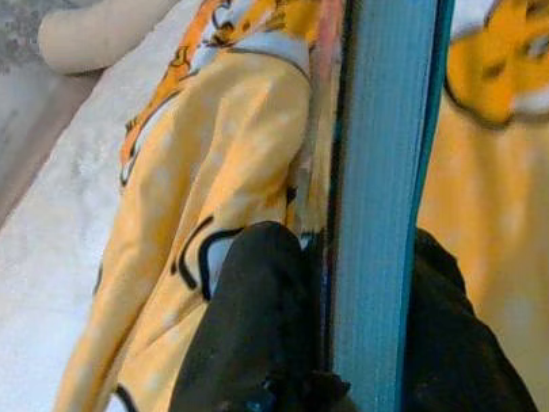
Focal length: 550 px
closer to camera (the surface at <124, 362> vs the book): book
